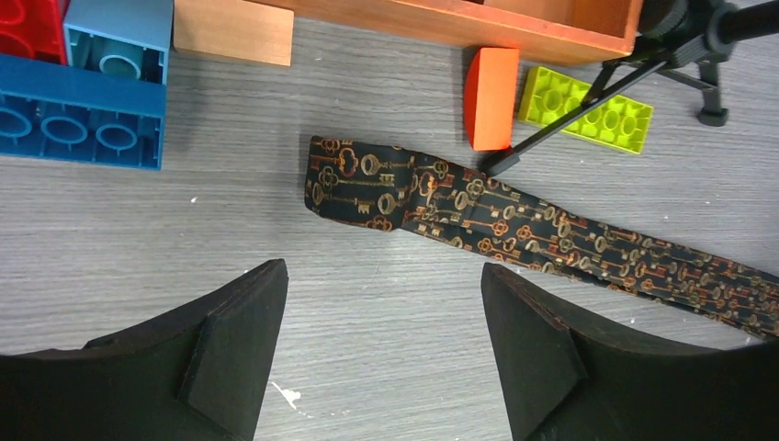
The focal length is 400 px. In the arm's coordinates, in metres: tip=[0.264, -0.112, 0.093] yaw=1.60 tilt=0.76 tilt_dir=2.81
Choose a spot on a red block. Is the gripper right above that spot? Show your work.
Red block: at (33, 29)
Spot straight below the gripper: (337, 230)
Gap right in the picture ≈ -0.113 m
Gap up in the picture ≈ 0.084 m
Picture right, in the arm's axes = (cos(yaw), sin(yaw)) = (cos(1.60), sin(1.60)) = (-0.029, 1.000)
Picture up, in the arm's axes = (-sin(yaw), cos(yaw)) = (-1.000, -0.029)
Move = gap right × picture right + gap up × picture up = -0.113 × (-0.029, 1.000) + 0.084 × (-1.000, -0.029) = (-0.081, -0.115) m
Target = tip + move = (0.264, -0.112) + (-0.081, -0.115) = (0.183, -0.227) m
Length of the move = √((-0.081)² + (-0.115)²) = 0.141 m
Lined up (within 0.02 m)? 0.141 ≥ 0.02, so no
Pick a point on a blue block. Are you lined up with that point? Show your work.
Blue block: at (79, 115)
Spot straight below the gripper: (337, 230)
Gap right in the picture ≈ -0.103 m
Gap up in the picture ≈ 0.057 m
Picture right, in the arm's axes = (cos(yaw), sin(yaw)) = (cos(1.60), sin(1.60)) = (-0.029, 1.000)
Picture up, in the arm's axes = (-sin(yaw), cos(yaw)) = (-1.000, -0.029)
Move = gap right × picture right + gap up × picture up = -0.103 × (-0.029, 1.000) + 0.057 × (-1.000, -0.029) = (-0.054, -0.105) m
Target = tip + move = (0.264, -0.112) + (-0.054, -0.105) = (0.210, -0.217) m
Length of the move = √((-0.054)² + (-0.105)²) = 0.118 m
Lined up (within 0.02 m)? 0.118 ≥ 0.02, so no
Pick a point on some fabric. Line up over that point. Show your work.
Fabric: at (379, 187)
Spot straight below the gripper: (337, 230)
Gap right in the picture ≈ 0.010 m
Gap up in the picture ≈ 0.028 m
Picture right, in the arm's axes = (cos(yaw), sin(yaw)) = (cos(1.60), sin(1.60)) = (-0.029, 1.000)
Picture up, in the arm's axes = (-sin(yaw), cos(yaw)) = (-1.000, -0.029)
Move = gap right × picture right + gap up × picture up = 0.010 × (-0.029, 1.000) + 0.028 × (-1.000, -0.029) = (-0.028, 0.009) m
Target = tip + move = (0.264, -0.112) + (-0.028, 0.009) = (0.236, -0.103) m
Length of the move = √((-0.028)² + 0.009²) = 0.029 m
Lined up before the move (within 0.02 m)? 0.029 ≥ 0.02, so no
